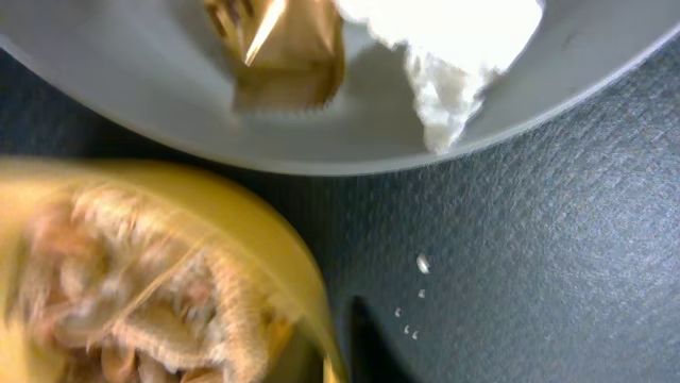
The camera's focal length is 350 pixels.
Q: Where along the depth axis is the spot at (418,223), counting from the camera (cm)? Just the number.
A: 10.7
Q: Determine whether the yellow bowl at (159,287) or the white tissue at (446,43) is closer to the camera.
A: white tissue
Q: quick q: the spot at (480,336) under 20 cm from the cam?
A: Yes
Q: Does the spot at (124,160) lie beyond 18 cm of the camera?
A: No
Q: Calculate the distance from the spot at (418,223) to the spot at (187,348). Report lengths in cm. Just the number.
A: 8.2
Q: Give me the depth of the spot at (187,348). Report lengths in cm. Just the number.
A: 10.7
